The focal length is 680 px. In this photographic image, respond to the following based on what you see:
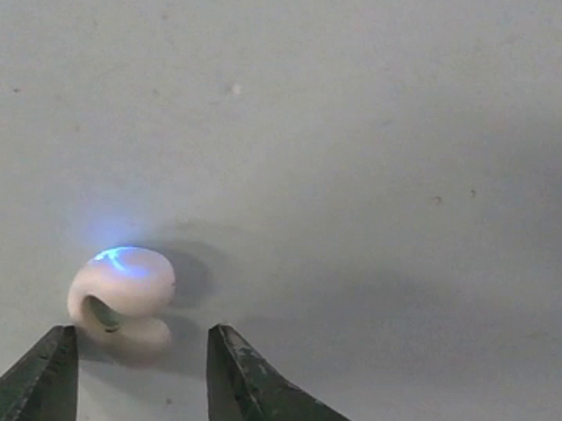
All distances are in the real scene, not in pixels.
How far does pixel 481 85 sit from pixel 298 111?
40mm

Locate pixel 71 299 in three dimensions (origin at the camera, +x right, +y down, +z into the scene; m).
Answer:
(-0.045, 0.019, 0.138)

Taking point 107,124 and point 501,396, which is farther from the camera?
point 501,396

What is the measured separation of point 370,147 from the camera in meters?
0.151

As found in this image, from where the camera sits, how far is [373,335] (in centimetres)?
16.7

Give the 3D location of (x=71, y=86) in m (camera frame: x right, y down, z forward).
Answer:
(-0.041, -0.024, 0.127)

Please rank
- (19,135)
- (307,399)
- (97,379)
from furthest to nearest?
(97,379), (19,135), (307,399)

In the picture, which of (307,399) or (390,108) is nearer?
(307,399)

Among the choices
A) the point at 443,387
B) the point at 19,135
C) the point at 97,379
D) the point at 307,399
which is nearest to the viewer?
the point at 307,399

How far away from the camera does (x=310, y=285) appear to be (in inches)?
6.20

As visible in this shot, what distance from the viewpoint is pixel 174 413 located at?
157mm

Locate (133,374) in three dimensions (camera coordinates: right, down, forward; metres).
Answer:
(-0.034, 0.038, 0.151)

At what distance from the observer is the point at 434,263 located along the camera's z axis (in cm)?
16.6

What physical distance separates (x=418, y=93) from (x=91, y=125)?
68mm

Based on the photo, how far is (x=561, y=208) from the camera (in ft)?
0.562

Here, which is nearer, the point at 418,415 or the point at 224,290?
the point at 224,290

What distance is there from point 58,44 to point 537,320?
0.432 feet

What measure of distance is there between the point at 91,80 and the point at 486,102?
8.4 centimetres

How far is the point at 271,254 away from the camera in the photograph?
0.498ft

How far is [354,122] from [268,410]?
73 millimetres

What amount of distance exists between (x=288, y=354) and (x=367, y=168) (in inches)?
1.84

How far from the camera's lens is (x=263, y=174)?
0.145 metres

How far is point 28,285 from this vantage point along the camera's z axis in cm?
13.6
